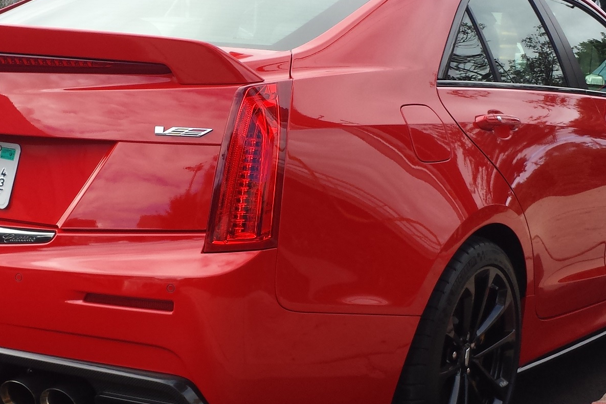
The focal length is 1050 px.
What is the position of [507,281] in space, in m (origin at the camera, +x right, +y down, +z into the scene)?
(0.66, 0.26, 3.42)

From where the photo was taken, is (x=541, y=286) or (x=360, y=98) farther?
(x=541, y=286)

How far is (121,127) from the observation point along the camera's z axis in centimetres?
260

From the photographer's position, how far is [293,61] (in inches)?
111

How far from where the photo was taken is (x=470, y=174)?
317 cm

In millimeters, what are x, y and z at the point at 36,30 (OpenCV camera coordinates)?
(-680, -436, 2661)

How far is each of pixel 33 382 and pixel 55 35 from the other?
35.0 inches

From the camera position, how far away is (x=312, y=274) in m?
2.65

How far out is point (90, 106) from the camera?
263 centimetres

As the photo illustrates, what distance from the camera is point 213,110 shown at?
2572 millimetres

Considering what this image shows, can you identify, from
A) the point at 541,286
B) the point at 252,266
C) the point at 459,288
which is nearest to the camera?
the point at 252,266

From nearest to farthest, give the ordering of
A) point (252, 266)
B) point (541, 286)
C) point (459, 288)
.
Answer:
point (252, 266), point (459, 288), point (541, 286)

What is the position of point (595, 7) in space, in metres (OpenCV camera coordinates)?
(1.26, -0.84, 4.61)

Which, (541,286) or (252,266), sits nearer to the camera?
(252,266)

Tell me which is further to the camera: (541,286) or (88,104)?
(541,286)

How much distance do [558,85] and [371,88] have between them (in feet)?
4.15

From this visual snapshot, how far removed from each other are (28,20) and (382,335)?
1695 mm

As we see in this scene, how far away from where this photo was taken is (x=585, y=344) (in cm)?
420

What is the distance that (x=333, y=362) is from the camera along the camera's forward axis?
2.77 m

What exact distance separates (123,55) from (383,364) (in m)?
1.09

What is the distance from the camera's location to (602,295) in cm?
426

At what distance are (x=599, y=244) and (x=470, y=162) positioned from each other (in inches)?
44.9

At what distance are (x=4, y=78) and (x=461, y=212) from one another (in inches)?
52.6
